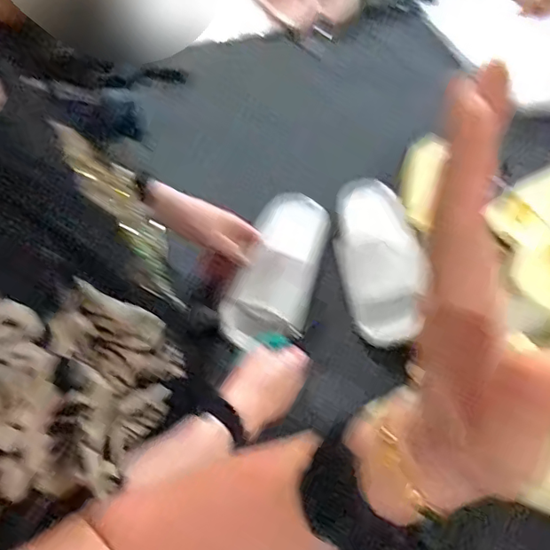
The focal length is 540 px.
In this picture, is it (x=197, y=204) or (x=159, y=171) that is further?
(x=159, y=171)

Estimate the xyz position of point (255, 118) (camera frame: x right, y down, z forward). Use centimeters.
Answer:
(-4.2, -34.6, 118.8)

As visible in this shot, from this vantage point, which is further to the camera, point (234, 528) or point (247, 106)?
point (247, 106)

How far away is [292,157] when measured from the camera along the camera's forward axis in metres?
1.226

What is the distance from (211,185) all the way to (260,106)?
0.204 meters

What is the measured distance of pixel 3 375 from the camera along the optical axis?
259 millimetres

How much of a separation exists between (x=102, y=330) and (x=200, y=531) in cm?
14.9

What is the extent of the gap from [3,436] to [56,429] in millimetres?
54

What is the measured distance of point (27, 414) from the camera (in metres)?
0.279

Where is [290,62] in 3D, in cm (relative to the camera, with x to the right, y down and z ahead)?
(3.4, -46.8, 118.2)

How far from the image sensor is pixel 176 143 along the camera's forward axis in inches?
44.39

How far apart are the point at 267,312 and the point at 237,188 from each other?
0.548m

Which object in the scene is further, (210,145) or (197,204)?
(210,145)

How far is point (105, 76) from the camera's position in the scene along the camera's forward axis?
976 millimetres

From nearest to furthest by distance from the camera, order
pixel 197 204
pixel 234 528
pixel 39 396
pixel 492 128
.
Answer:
pixel 492 128 < pixel 39 396 < pixel 234 528 < pixel 197 204

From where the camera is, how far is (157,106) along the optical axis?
42.68 inches

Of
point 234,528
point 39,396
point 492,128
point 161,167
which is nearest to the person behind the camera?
point 492,128

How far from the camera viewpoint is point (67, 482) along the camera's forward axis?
13.15 inches

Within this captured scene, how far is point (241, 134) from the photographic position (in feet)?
3.904

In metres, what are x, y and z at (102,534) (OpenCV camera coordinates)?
(-0.095, 0.143, 0.297)

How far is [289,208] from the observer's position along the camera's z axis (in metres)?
0.825

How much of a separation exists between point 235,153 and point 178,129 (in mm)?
140

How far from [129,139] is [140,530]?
88.2 centimetres
